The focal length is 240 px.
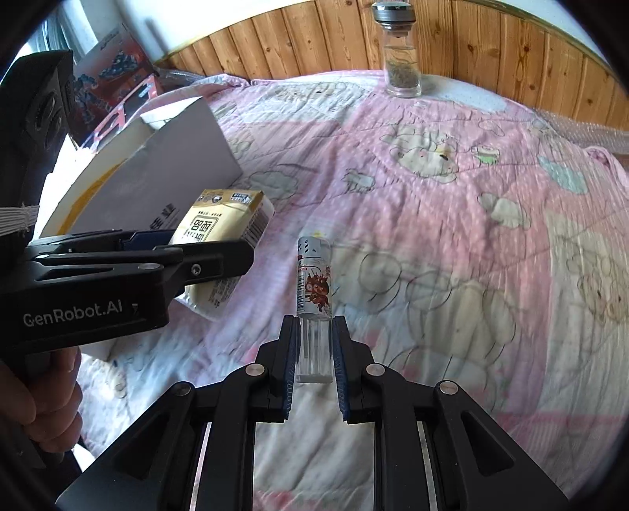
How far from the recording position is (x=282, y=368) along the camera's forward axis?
0.074 metres

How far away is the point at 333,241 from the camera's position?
210mm

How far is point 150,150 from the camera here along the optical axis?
0.592 feet

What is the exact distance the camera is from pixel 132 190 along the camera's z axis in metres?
0.180

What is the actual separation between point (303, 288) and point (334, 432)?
0.334ft

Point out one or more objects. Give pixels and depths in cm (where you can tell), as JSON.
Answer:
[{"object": "box", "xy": [157, 173], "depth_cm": 19.8}, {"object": "small lighter", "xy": [315, 283], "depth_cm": 12.6}, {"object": "pink cartoon quilt", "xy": [452, 236], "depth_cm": 18.5}, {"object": "glass jar", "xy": [399, 59]}]

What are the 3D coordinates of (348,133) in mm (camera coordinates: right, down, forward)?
(50, -174, 298)

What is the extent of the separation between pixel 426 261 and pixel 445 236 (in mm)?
32

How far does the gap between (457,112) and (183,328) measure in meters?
0.483

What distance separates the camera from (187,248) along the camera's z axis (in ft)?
0.312

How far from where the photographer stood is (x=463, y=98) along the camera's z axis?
0.306 m

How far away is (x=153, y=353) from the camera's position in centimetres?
18.9

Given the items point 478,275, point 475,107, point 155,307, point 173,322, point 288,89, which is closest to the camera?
point 155,307

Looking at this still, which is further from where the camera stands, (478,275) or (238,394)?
(478,275)

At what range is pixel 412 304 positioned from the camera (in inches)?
6.50

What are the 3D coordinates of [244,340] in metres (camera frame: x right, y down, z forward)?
(-0.053, 0.063, 0.180)

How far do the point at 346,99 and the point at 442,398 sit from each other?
1.497 feet

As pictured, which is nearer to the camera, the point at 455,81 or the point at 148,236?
the point at 148,236
